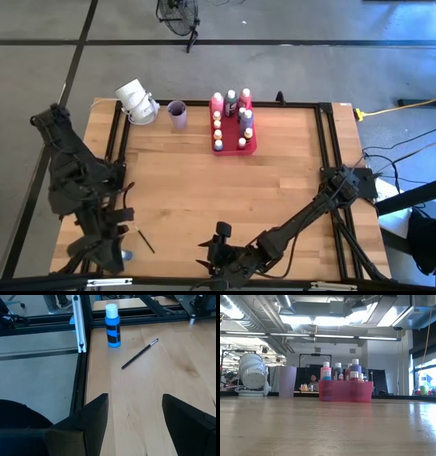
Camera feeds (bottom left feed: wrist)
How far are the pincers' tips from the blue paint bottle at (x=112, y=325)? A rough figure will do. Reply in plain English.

About 26 centimeters.

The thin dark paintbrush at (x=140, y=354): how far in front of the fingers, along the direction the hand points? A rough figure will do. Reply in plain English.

25 centimeters along the approach axis.

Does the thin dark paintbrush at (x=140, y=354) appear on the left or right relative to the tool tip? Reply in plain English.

My answer: right.

